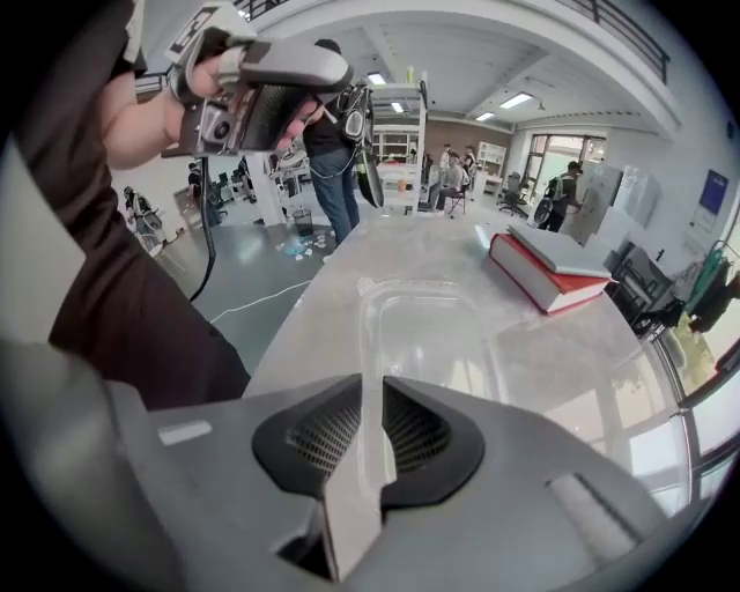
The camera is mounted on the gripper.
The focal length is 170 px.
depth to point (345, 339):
0.208 m
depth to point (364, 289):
0.267 m
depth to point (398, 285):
0.273 m
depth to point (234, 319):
1.083 m
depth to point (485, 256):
0.323 m
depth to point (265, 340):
0.982 m
